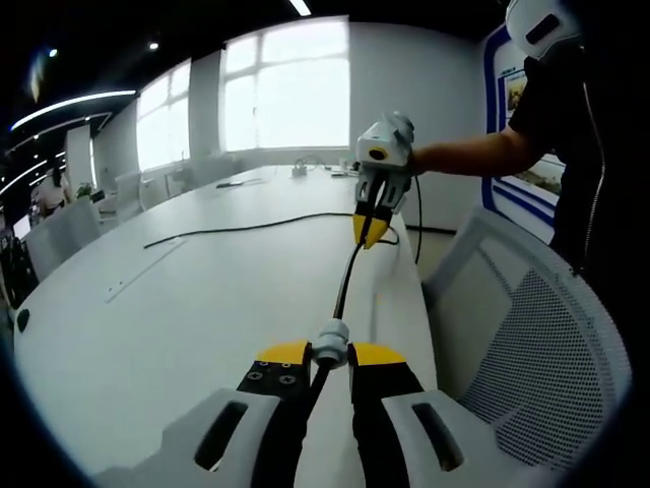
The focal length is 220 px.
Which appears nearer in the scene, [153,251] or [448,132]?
[153,251]

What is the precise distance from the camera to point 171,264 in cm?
38.6

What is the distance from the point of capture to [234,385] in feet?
0.593

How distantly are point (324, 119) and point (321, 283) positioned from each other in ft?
7.576

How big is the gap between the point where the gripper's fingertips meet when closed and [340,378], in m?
0.119

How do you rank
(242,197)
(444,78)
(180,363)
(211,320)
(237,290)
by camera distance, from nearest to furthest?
(180,363) → (211,320) → (237,290) → (242,197) → (444,78)

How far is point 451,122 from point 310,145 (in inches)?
64.20

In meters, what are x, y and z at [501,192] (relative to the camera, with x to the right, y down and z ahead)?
(1.615, -0.497, 1.494)

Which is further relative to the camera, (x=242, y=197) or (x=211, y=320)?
(x=242, y=197)

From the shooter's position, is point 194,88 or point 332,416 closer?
point 332,416

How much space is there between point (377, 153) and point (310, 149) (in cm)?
225.4

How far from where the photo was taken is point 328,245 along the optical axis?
0.475 metres

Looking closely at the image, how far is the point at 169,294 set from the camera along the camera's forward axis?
30.1 centimetres

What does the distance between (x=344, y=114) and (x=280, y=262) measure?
7.296 ft

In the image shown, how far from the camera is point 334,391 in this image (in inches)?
7.27

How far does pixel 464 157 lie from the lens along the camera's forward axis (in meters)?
0.318

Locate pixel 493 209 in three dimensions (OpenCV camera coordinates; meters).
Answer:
(1.630, -0.354, 1.661)

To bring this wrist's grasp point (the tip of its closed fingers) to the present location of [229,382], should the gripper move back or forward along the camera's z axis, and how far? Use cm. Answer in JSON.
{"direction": "forward", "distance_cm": 6.7}

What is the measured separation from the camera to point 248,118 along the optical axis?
7.491ft

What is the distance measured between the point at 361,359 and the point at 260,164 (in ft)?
9.145

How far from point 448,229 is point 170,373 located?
2.713m

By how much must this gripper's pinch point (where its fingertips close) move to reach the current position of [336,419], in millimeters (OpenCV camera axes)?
(4, 107, 40)

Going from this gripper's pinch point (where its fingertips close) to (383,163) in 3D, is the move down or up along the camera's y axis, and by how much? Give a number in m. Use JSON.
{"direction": "up", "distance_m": 0.178}

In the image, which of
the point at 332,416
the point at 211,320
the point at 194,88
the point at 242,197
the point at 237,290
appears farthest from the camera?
the point at 194,88

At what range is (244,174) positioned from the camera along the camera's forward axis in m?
1.548

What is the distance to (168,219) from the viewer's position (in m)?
0.666

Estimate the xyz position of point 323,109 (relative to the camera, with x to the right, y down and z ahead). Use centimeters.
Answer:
(-6.2, -153.1, 207.2)
